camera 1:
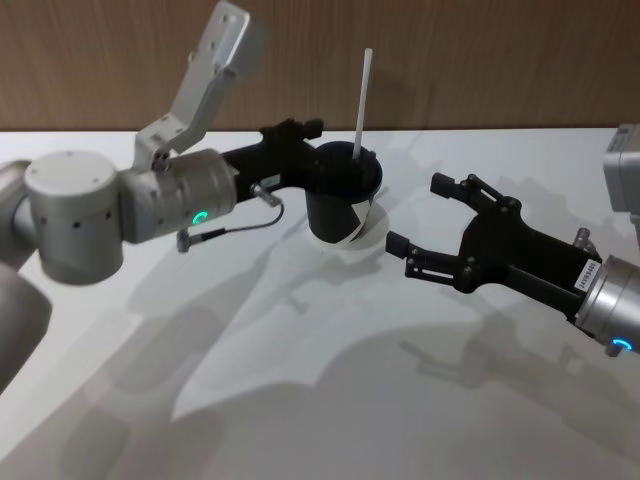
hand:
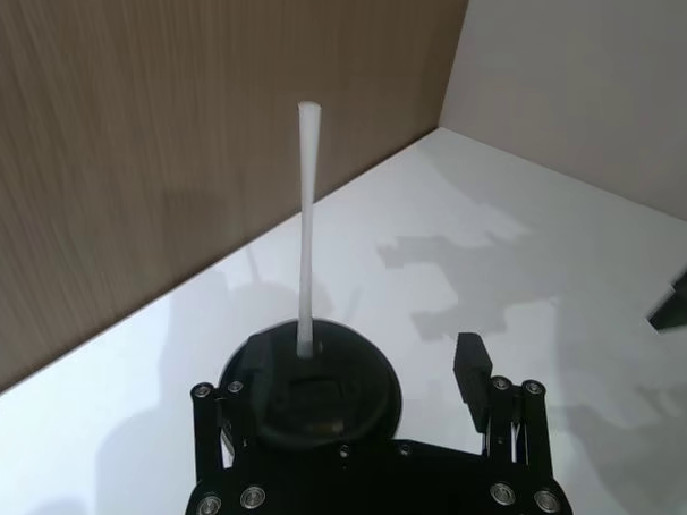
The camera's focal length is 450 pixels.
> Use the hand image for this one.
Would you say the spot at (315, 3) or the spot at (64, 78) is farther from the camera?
the spot at (315, 3)
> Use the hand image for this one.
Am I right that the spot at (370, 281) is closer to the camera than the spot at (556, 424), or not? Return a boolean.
false
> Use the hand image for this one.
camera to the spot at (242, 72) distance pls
32.5 centimeters
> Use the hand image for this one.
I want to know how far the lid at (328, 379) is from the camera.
21.6 centimeters
